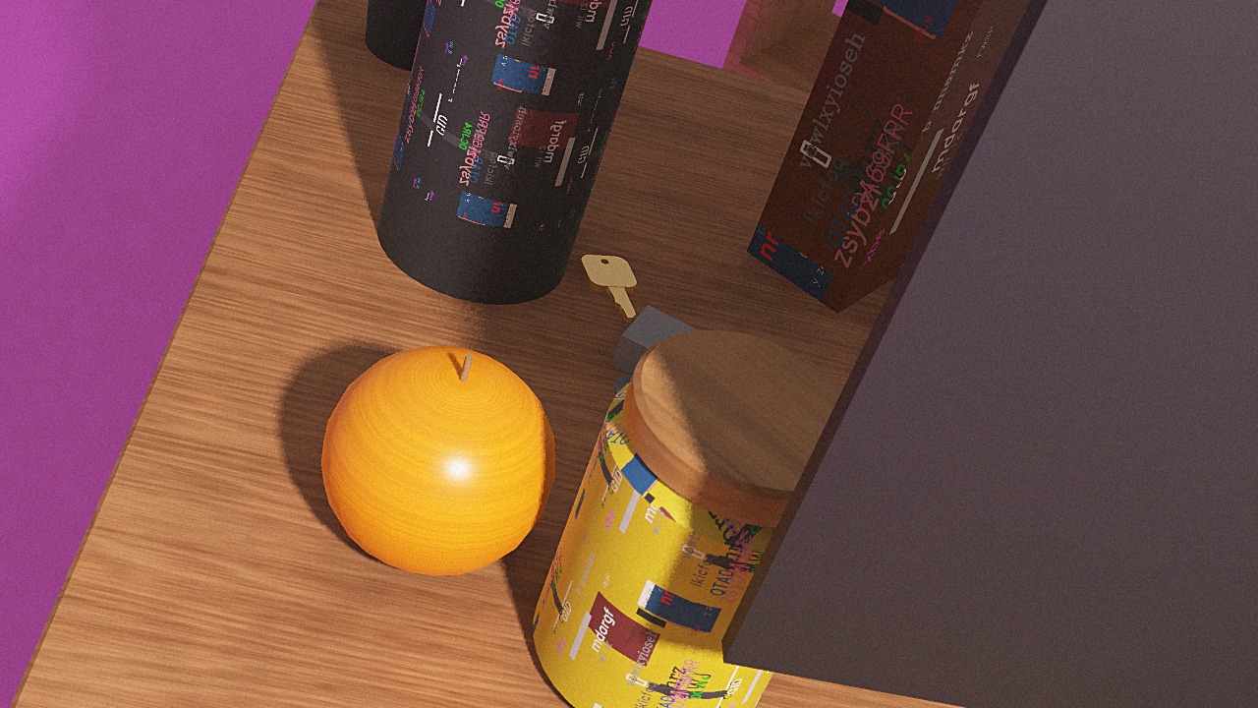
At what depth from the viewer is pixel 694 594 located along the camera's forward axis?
45.1 cm

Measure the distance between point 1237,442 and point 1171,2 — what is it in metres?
0.122

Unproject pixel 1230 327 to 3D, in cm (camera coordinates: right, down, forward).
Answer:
(13.7, -0.6, 34.7)

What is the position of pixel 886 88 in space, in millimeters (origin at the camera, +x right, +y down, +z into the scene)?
(115, -118, 680)

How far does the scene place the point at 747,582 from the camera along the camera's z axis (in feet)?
1.470

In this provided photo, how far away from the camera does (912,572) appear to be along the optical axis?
0.394 meters

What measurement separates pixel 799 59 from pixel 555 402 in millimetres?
1116

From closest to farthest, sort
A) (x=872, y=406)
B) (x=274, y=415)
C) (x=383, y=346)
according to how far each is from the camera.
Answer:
(x=872, y=406) < (x=274, y=415) < (x=383, y=346)

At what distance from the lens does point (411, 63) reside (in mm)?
800

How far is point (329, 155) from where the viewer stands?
2.358 ft

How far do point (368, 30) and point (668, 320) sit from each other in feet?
0.860

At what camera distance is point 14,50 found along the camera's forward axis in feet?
7.256

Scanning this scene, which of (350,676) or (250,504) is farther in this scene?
(250,504)

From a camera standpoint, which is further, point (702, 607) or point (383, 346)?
point (383, 346)

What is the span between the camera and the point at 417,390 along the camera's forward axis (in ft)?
1.620

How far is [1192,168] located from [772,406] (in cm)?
16.9

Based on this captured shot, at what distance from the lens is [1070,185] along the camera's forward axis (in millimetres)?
323
